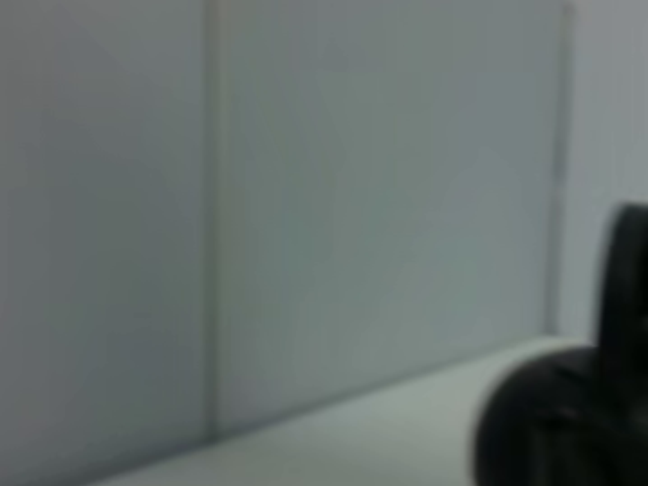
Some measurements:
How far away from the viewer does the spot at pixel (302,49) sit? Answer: 0.641 meters
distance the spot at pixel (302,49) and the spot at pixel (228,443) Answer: 0.231 meters
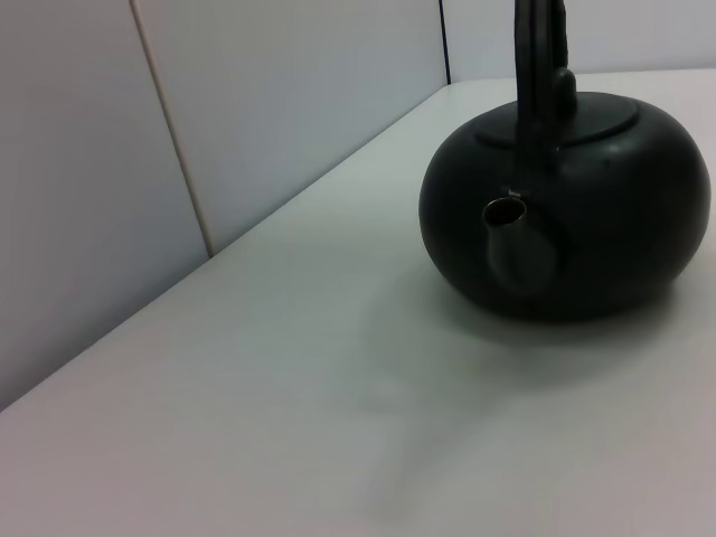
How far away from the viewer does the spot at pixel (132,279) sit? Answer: 0.416 meters
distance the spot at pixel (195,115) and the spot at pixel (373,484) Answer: 0.280 meters
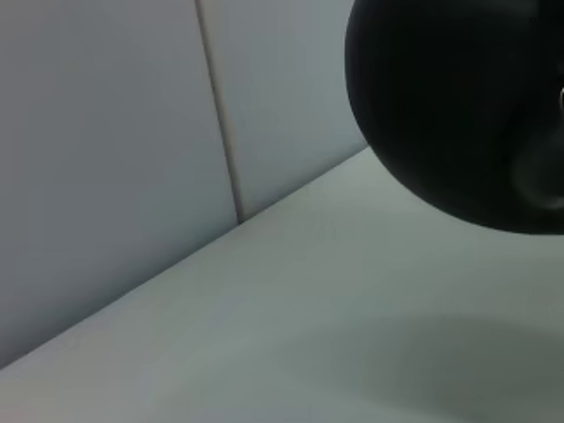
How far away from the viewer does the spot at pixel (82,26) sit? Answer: 0.469 meters
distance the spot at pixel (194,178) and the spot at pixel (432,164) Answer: 0.250 meters
